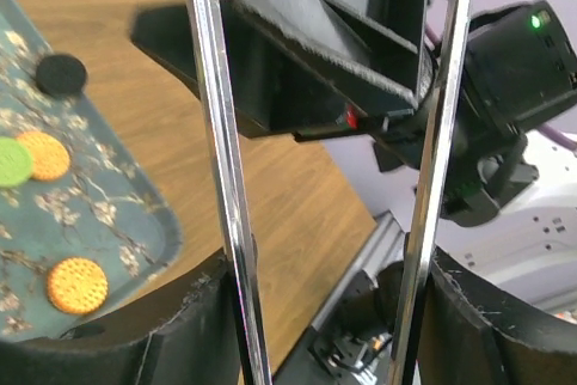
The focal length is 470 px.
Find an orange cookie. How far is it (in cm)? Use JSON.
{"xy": [79, 286], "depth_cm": 39.3}
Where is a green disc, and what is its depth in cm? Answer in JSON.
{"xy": [1, 163], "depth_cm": 39.0}
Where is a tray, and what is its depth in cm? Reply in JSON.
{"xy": [105, 214], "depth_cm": 45.6}
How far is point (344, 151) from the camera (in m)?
0.917
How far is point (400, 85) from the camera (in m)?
0.181
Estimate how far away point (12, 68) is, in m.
0.452
